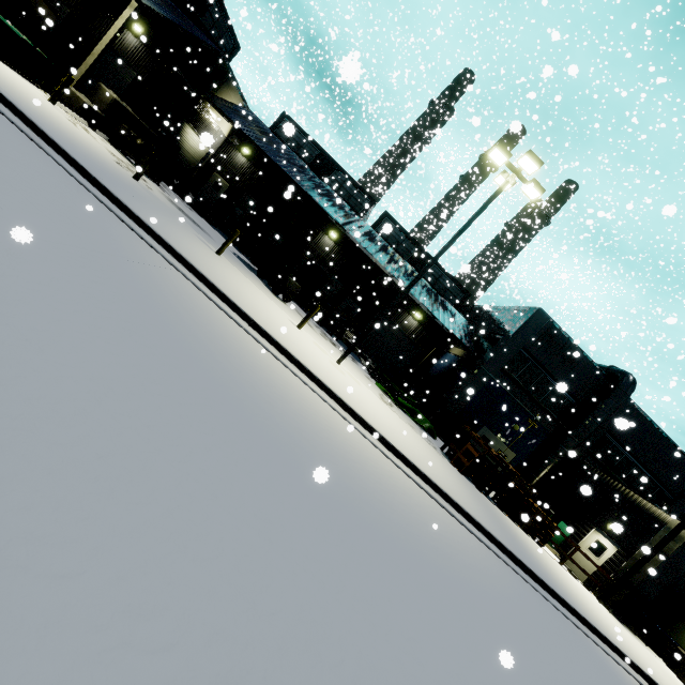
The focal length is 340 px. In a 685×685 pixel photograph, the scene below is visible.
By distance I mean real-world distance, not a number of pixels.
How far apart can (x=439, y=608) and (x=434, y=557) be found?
1.30 metres

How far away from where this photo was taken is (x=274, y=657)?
225 centimetres

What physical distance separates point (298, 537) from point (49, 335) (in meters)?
3.00

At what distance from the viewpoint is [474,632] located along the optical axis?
4633 millimetres

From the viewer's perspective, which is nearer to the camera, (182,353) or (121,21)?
(182,353)

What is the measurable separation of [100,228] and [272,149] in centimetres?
1975

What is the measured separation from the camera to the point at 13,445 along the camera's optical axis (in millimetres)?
2092

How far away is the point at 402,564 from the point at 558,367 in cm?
2144

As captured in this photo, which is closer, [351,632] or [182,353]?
[351,632]

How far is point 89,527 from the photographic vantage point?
2045mm

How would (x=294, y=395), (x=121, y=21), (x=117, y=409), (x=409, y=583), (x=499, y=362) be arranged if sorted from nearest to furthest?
(x=117, y=409)
(x=409, y=583)
(x=294, y=395)
(x=121, y=21)
(x=499, y=362)

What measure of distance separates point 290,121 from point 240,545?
33826 mm

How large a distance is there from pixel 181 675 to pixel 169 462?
150cm

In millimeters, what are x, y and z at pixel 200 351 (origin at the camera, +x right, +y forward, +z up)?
(-2182, 5270, -140)

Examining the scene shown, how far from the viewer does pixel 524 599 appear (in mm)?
7680

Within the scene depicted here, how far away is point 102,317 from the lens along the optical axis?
13.0 ft

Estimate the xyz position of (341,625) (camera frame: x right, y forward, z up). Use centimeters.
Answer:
(0, 291, -241)

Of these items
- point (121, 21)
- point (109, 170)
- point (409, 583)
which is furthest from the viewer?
point (121, 21)

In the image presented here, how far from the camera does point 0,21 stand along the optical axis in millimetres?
11086

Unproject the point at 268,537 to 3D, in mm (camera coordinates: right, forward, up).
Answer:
(-677, 3119, -1779)

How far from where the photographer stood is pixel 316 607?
2867 millimetres

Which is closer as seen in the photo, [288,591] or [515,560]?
[288,591]

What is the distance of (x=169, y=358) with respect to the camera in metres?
4.39
